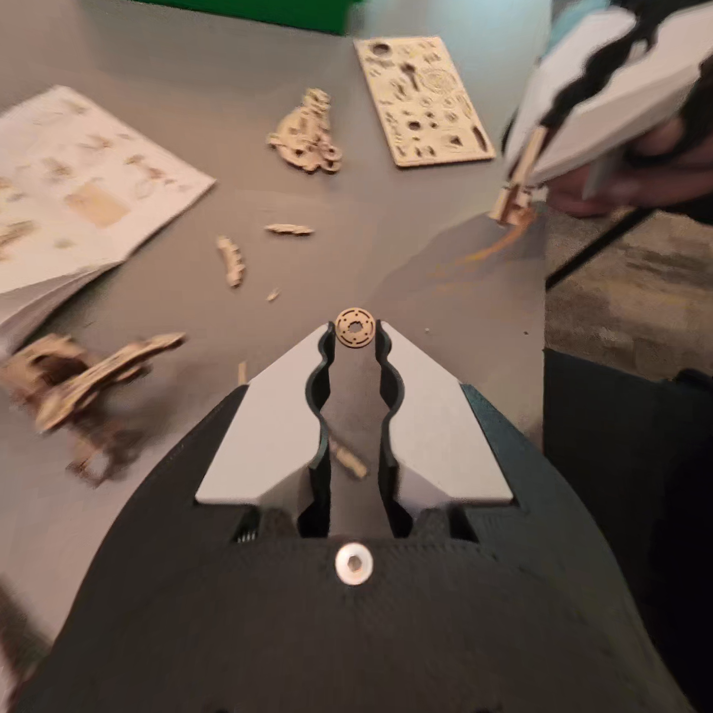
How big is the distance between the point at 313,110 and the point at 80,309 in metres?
0.24

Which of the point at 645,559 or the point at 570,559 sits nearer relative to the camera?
the point at 570,559

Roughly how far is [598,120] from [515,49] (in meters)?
0.32

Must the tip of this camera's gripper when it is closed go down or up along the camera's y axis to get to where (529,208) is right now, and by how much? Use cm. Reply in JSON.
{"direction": "up", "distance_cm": 5.1}

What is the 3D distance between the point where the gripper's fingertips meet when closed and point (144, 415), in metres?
0.14

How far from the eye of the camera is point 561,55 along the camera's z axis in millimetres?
138

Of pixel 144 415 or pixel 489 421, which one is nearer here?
pixel 489 421

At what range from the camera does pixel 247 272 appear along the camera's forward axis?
0.21 m

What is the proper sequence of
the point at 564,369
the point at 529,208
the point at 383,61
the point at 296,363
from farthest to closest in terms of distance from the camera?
the point at 383,61, the point at 564,369, the point at 529,208, the point at 296,363

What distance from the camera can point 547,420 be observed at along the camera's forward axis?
224 millimetres

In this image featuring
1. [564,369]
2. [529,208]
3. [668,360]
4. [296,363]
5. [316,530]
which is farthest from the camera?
[668,360]

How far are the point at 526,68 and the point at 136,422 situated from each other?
0.47 m

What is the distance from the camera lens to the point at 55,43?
0.26m

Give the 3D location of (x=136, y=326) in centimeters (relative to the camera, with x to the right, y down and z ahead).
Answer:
(-14.0, -1.9, 19.1)

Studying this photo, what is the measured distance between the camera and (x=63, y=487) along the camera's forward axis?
160 millimetres

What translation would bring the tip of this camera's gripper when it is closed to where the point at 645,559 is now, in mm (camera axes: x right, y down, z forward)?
(167, 133, 21)

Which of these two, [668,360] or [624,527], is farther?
[668,360]

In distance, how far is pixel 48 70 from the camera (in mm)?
254

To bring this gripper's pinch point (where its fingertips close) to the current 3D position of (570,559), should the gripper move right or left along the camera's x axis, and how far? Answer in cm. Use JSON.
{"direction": "right", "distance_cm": 3.8}

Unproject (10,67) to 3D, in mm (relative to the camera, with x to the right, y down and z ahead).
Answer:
(-290, -242, 251)

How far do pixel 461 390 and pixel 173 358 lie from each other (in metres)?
0.17

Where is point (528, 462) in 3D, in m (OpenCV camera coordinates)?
(0.040, 0.025, 0.070)

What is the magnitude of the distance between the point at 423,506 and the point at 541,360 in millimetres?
182

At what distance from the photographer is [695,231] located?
1199mm

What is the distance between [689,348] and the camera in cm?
102.1

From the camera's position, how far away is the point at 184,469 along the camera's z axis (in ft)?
0.23

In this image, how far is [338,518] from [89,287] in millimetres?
216
